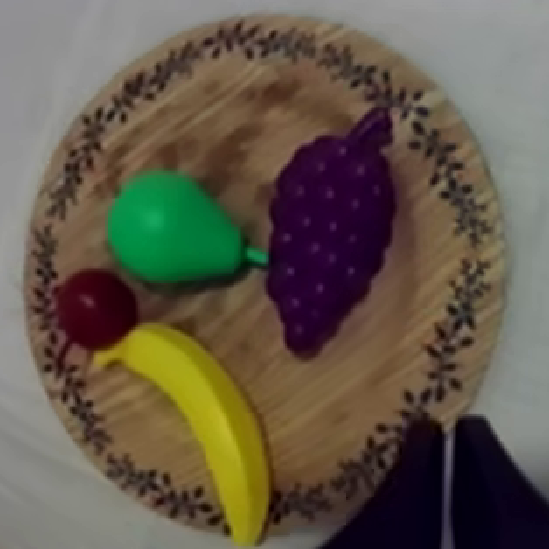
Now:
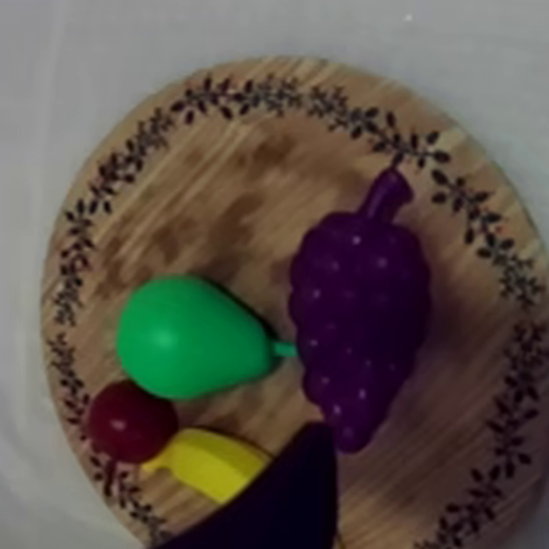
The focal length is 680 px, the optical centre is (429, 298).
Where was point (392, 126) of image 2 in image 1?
[386, 82]
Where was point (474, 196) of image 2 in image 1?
[444, 147]
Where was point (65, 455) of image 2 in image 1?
[21, 347]
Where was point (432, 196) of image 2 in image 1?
[409, 143]
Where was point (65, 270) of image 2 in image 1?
[69, 168]
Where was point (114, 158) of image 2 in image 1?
[141, 77]
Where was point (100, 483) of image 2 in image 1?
[48, 374]
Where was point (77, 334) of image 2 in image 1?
[64, 229]
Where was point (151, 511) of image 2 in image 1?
[91, 408]
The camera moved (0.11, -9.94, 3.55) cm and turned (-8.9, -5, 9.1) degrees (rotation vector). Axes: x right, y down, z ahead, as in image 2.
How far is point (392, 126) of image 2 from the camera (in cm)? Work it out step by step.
In image 1: (386, 82)
Lens distortion: too large to triangulate
Depth by eye ≈ 33.8 cm
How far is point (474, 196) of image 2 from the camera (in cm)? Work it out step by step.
In image 1: (444, 147)
Lens distortion: small
With the camera's turn undone = (444, 147) rotated by (8.9, 5, -9.1) degrees = (472, 25)
Shift in y = 25 - 196 = -171 px
Pixels from centre = 25 - 298 = -273 px
Depth = (focal length × move down - pixels from centre × move ahead) / shift = (680 × (-9.94) - (-273) × 3.55) / (-171) = (-6759.2 - (-969.15)) / (-171) = -5790.05 / (-171) = 33.9 cm
